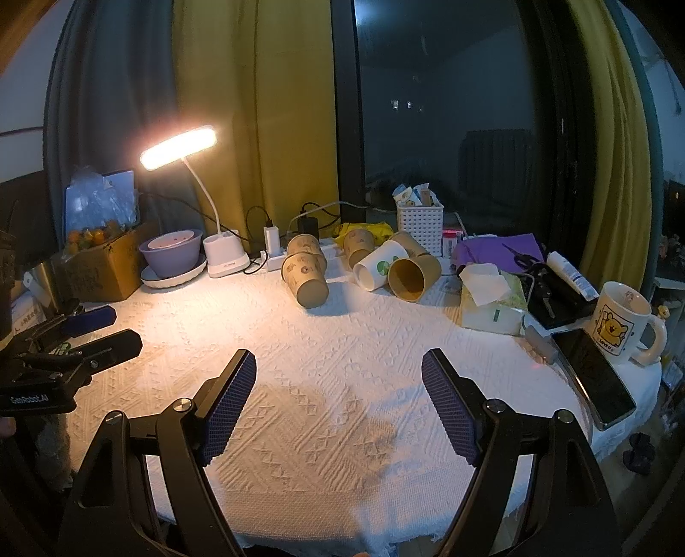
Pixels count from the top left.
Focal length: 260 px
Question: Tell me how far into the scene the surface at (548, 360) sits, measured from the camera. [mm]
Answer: 232

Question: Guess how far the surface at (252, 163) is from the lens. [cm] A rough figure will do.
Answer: 54

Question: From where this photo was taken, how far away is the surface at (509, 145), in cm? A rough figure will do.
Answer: 68

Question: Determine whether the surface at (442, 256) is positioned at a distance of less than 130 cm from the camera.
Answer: yep

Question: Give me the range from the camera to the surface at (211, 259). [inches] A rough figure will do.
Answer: 22

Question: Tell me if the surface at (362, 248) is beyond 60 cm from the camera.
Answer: nope

